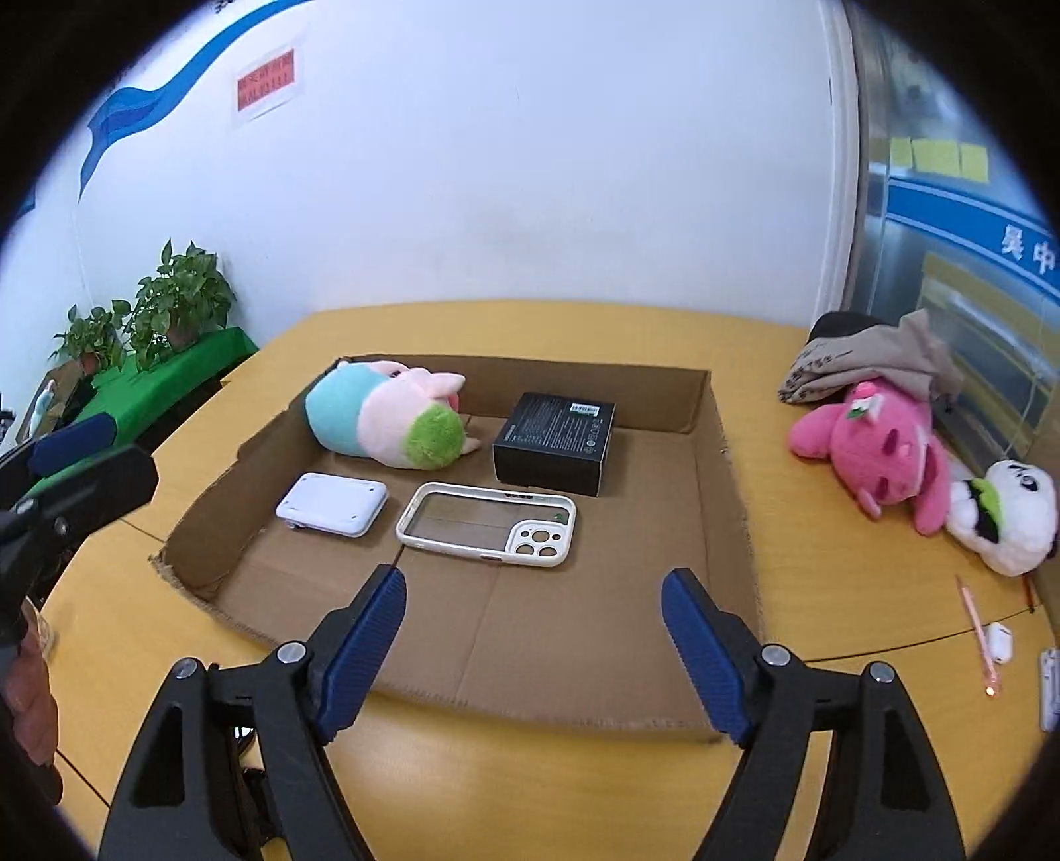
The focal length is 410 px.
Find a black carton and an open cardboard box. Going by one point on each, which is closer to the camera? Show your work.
Black carton: pixel (557, 437), depth ≈ 37.1 cm
Open cardboard box: pixel (736, 503), depth ≈ 25.8 cm
Comparison: 25.8 < 37.1
Answer: open cardboard box
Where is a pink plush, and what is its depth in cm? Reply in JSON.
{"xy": [882, 450], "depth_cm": 29.8}
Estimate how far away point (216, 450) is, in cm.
47.2
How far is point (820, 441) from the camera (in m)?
0.395
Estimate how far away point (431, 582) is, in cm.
30.5
